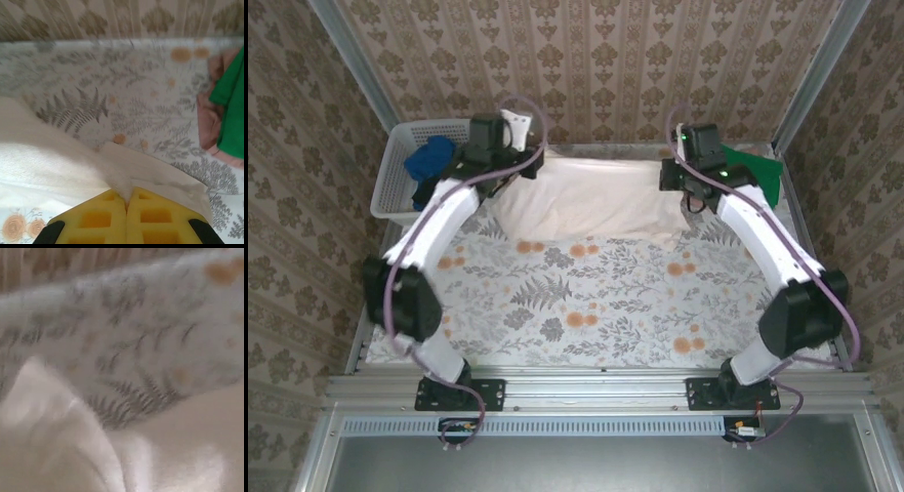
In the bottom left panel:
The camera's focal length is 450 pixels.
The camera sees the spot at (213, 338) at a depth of 49 cm.
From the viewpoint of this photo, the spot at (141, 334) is 47 cm away.
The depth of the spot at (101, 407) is 41 cm.
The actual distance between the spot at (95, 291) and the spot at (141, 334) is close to 7 cm.
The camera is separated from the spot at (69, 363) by 43 cm.
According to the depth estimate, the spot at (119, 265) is 53 cm from the camera.
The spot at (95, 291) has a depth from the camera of 49 cm.
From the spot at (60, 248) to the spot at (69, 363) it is 13 cm.
